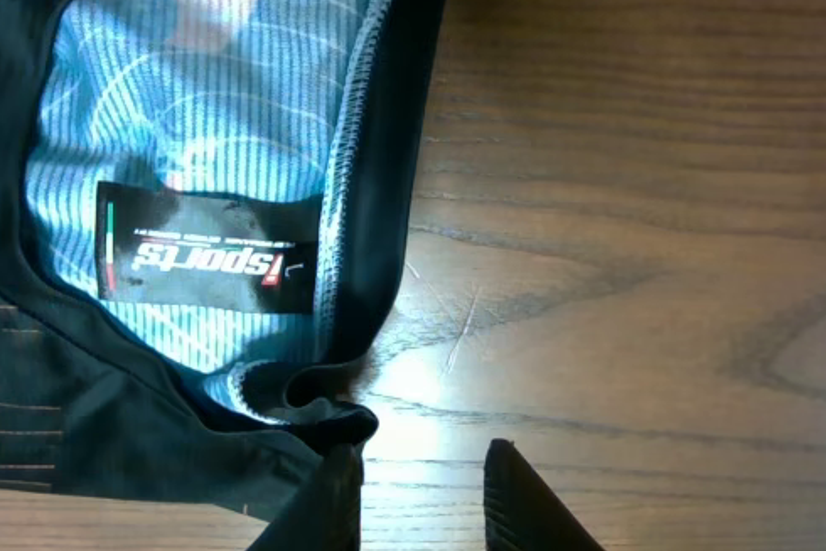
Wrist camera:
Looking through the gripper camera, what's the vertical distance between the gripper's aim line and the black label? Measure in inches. up 0.8
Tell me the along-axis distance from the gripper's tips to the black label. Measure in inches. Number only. 2.2
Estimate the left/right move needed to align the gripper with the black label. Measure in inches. left 2.0
